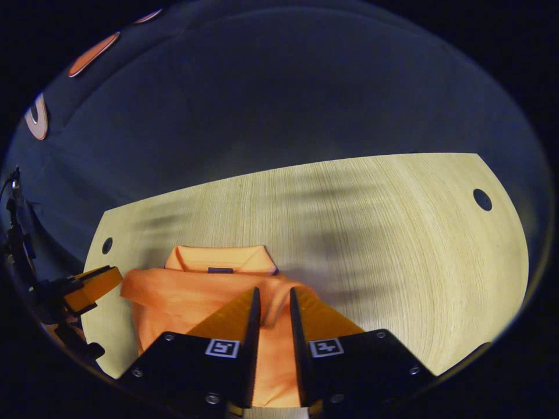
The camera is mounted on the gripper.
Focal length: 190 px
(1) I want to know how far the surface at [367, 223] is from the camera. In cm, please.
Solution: Roughly 22.5 cm.
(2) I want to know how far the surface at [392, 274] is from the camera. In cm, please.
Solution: Roughly 17.6 cm.
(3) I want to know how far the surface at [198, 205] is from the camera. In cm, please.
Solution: Roughly 31.5 cm.
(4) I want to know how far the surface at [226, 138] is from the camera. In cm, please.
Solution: Roughly 24.8 cm.
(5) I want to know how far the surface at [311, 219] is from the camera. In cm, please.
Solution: Roughly 25.0 cm.
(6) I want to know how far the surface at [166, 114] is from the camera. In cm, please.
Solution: Roughly 18.8 cm.
